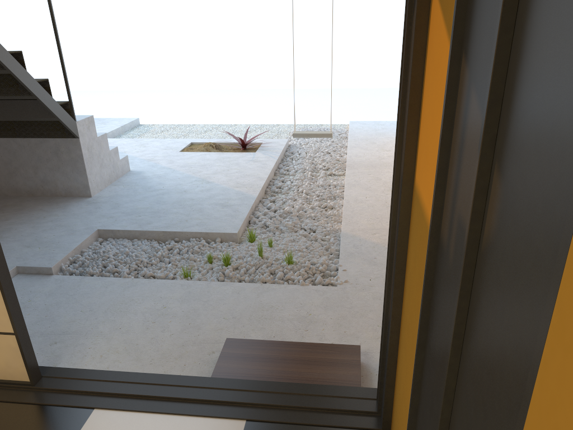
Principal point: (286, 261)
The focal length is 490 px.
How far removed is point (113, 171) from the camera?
5.30 metres

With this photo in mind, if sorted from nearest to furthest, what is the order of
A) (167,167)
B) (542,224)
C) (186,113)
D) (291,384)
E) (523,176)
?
(542,224) → (523,176) → (291,384) → (167,167) → (186,113)

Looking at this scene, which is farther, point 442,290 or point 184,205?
point 184,205

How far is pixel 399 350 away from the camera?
1.76 metres

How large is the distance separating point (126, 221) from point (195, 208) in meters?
0.62

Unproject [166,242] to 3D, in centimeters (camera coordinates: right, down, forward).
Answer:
(-97, -15, 401)

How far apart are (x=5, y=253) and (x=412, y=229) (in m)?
3.37

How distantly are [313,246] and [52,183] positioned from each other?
2778mm

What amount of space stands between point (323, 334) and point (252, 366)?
553 mm

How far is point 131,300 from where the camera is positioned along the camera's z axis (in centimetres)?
318

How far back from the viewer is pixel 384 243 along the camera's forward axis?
3.87 m

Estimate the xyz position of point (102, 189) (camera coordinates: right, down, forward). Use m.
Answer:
(-1.90, -0.74, 5.08)

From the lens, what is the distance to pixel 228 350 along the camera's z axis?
2521 mm

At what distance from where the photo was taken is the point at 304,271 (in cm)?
348

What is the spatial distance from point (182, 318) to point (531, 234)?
8.54 ft

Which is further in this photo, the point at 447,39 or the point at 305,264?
the point at 305,264

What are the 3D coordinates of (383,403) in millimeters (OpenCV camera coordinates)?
(380, 560, 1945)

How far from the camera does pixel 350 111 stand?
1302 centimetres

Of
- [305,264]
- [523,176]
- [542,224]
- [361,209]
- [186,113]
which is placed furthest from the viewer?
[186,113]

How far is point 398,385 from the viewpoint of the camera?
1737 mm

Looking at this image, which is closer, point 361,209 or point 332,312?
point 332,312

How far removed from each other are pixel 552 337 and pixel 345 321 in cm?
247

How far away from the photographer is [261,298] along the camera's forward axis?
3.17 meters
